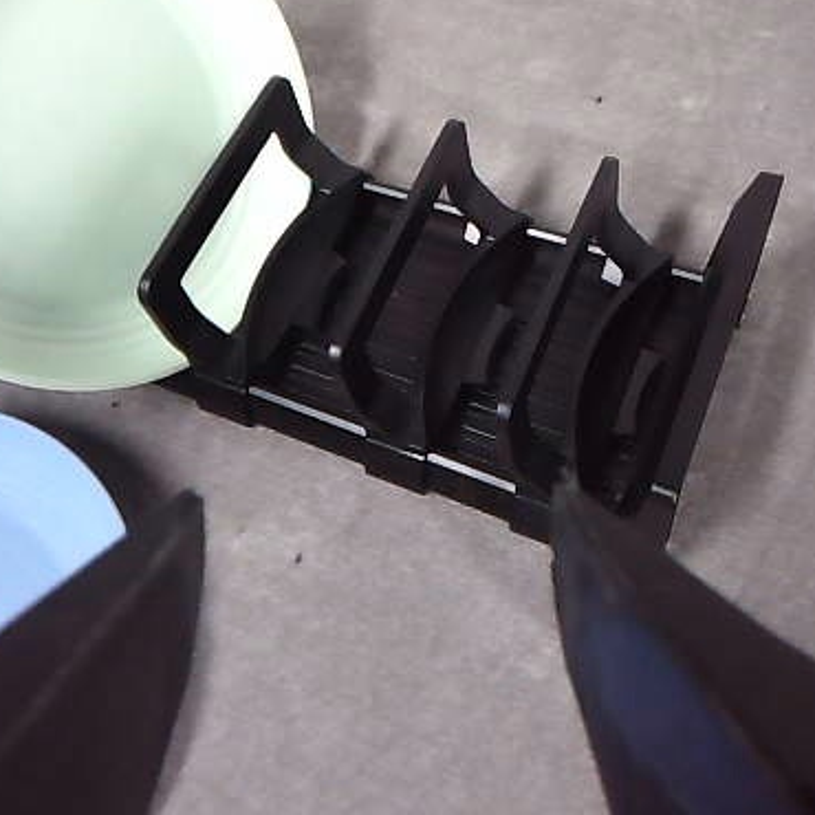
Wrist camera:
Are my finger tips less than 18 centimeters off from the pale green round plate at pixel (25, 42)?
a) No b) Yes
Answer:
a
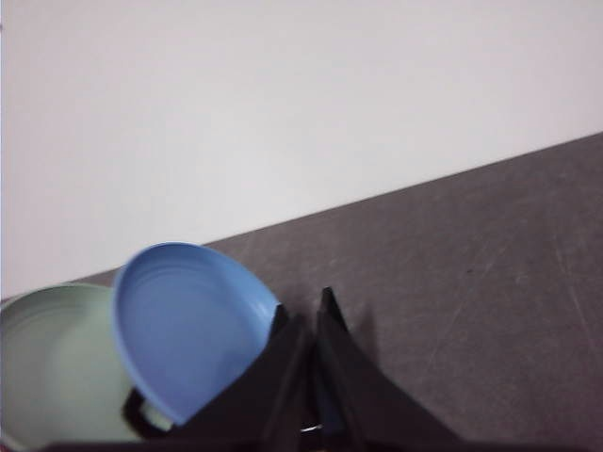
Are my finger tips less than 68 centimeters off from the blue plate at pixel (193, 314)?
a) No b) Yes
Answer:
b
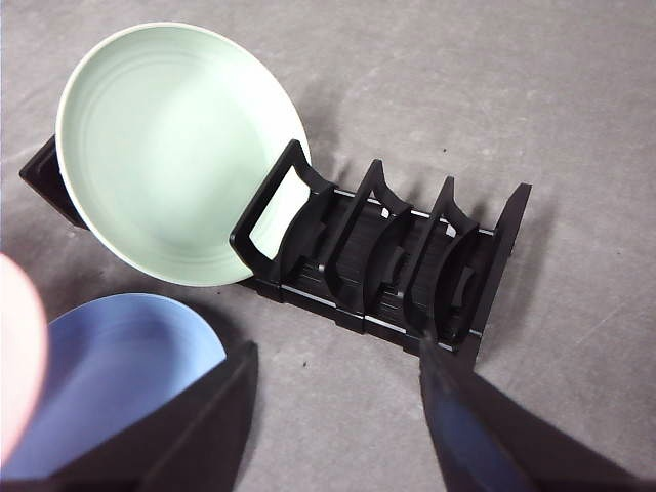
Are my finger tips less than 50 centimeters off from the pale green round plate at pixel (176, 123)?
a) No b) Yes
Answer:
b
